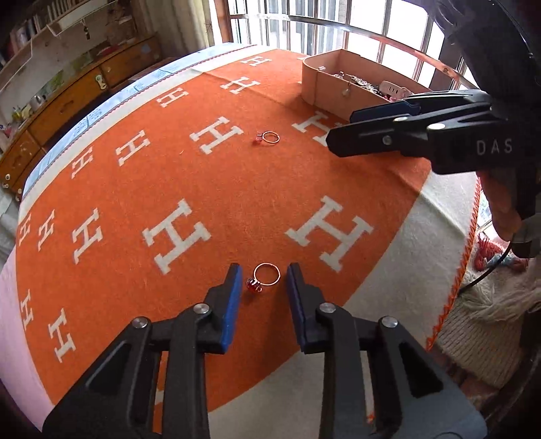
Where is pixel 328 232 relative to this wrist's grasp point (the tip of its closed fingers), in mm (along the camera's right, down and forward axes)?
(45, -20, 12)

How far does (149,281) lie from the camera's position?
0.13 m

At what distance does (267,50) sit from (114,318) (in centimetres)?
52.1

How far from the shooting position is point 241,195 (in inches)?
6.39

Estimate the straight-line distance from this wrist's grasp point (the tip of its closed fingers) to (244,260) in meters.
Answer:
0.01

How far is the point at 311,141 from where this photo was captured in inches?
7.48

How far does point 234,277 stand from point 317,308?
4.7 cm

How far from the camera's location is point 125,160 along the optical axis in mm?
199

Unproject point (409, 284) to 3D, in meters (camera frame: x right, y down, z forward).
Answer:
(0.104, 0.052, 0.116)

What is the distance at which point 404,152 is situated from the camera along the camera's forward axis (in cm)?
8.7

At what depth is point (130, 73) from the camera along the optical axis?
28.93 inches

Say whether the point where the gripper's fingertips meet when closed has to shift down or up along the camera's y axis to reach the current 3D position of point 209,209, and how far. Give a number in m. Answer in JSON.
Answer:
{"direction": "up", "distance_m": 0.037}

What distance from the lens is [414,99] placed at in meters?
0.11

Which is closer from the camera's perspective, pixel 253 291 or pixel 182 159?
pixel 253 291

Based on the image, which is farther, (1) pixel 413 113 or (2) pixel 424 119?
(1) pixel 413 113

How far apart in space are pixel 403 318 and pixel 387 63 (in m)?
0.65

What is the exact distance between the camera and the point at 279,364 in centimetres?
10.0

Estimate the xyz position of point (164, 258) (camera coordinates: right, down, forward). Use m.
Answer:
(-0.074, 0.034, 0.139)

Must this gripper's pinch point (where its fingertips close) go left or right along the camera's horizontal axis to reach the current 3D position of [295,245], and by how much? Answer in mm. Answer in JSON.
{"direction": "right", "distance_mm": 20}

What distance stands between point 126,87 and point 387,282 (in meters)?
0.60

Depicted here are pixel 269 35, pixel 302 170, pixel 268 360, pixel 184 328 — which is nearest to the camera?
pixel 184 328

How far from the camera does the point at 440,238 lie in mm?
130

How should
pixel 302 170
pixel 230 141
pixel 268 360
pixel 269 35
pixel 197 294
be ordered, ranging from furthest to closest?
1. pixel 269 35
2. pixel 230 141
3. pixel 302 170
4. pixel 197 294
5. pixel 268 360

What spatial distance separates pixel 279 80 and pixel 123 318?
1.113ft

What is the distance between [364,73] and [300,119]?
0.16 metres

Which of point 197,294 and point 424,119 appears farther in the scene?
point 197,294

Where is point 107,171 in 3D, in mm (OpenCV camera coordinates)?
(-190, -49, 194)
